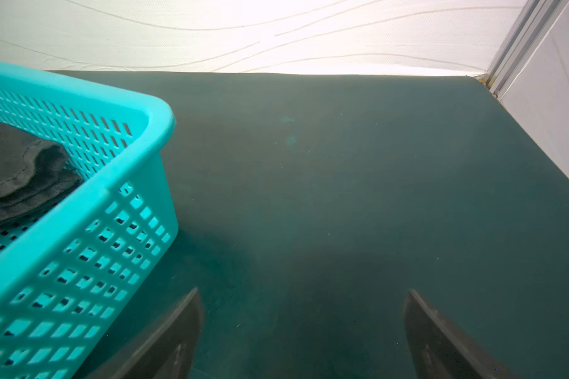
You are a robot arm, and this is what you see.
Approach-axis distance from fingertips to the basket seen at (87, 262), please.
1.0 in ahead.
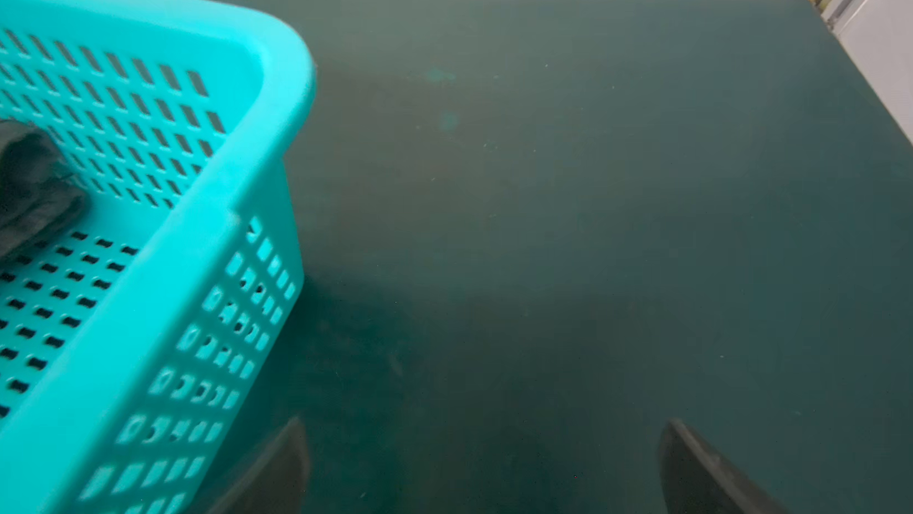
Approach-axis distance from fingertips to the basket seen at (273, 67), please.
2.5 in ahead.
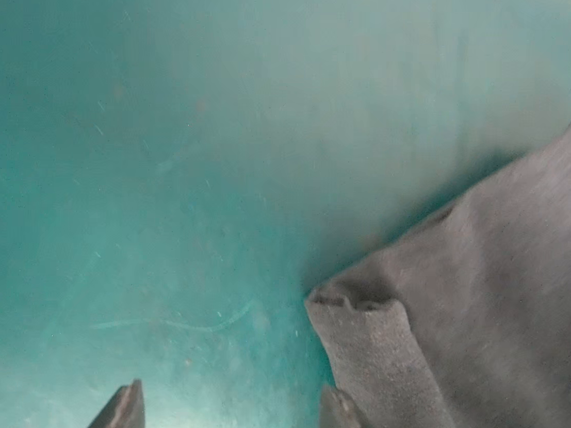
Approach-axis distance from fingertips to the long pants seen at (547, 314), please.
5.2 in ahead.
